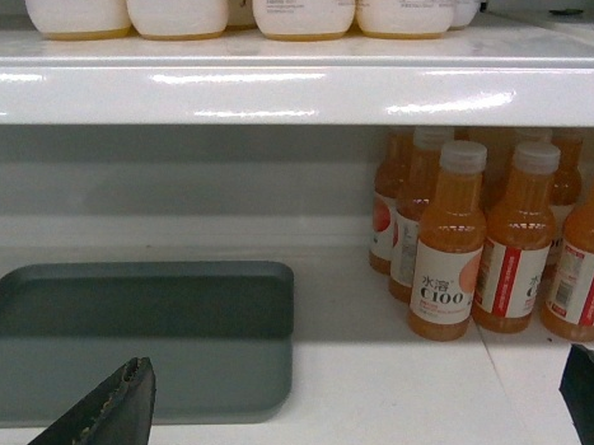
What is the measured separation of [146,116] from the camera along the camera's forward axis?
254 mm

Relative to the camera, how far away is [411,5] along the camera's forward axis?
307mm

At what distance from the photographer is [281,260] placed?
65.8 centimetres

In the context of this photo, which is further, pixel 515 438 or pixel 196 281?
pixel 196 281

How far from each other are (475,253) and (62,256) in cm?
51.6

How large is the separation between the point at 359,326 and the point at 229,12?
0.328 meters

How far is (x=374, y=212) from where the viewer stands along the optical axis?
0.608 meters

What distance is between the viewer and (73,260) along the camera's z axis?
0.671 meters

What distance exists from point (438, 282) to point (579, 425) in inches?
15.65

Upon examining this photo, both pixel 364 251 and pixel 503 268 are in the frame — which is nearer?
pixel 503 268

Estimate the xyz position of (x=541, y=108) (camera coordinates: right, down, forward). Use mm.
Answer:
(122, -57, 257)

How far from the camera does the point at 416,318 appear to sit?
516 mm

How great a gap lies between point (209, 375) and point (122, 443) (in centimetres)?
39.4

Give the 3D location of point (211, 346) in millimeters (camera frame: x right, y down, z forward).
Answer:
(-83, 122, 500)

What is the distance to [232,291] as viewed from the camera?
588 mm

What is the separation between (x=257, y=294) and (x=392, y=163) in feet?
0.698

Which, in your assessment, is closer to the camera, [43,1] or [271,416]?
[43,1]

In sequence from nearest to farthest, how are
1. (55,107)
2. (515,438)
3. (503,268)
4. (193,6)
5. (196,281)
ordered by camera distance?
(55,107)
(193,6)
(515,438)
(503,268)
(196,281)

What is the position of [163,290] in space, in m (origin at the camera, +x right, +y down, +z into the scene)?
(-0.154, 0.079, 0.595)

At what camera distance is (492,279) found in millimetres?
502

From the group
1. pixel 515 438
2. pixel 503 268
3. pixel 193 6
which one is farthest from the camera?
pixel 503 268

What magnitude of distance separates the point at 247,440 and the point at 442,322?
22.2 centimetres

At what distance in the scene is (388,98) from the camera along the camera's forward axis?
0.834 ft
